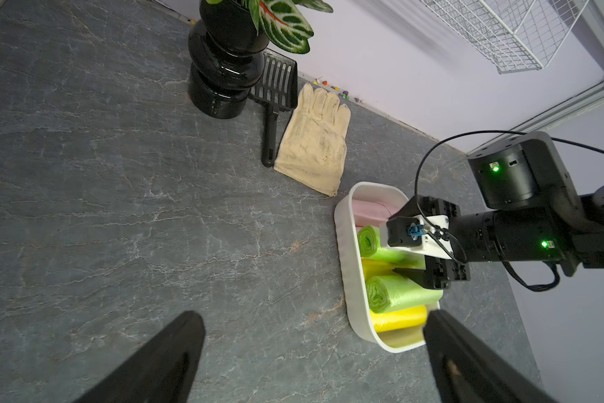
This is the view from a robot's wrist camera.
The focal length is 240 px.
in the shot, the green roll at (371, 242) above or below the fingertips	above
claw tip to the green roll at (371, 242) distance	10.9 inches
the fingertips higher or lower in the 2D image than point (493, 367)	higher
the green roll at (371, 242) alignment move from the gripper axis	right: 3.7 inches; down: 5.5 inches
